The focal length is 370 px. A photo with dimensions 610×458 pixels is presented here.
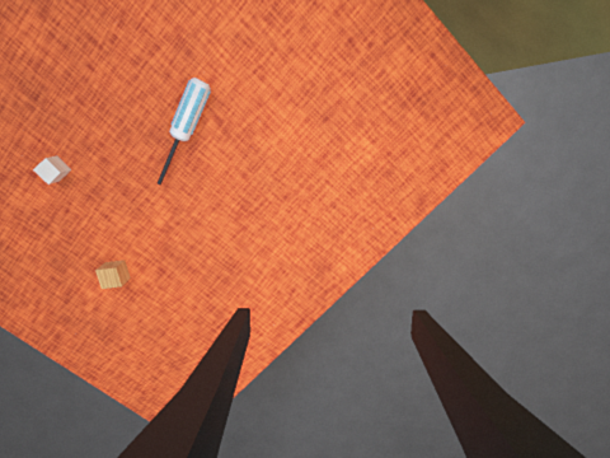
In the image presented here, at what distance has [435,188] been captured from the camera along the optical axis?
17.31 inches

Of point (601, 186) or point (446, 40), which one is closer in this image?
point (446, 40)

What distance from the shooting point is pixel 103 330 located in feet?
1.61

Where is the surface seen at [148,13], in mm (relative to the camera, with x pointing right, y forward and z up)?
(-159, 381, 218)

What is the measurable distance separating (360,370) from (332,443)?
0.33 meters

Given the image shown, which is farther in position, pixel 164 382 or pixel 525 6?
pixel 164 382

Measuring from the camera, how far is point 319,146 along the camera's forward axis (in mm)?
423

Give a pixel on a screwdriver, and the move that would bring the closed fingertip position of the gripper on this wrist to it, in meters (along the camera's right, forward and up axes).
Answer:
(187,116), offset (-0.134, 0.232, 0.157)

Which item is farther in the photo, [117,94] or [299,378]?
[299,378]

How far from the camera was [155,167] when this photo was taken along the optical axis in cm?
42.8

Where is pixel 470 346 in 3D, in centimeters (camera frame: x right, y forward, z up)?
(55.6, 124.2, -39.4)

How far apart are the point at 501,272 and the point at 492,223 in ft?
0.56

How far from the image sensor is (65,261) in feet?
1.52

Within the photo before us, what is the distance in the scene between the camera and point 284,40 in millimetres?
389

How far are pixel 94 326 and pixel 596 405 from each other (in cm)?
164.3

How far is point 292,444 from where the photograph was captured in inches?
53.57

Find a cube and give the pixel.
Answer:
(113, 274)

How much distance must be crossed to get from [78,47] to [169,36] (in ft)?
0.31

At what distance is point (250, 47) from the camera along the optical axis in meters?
0.39
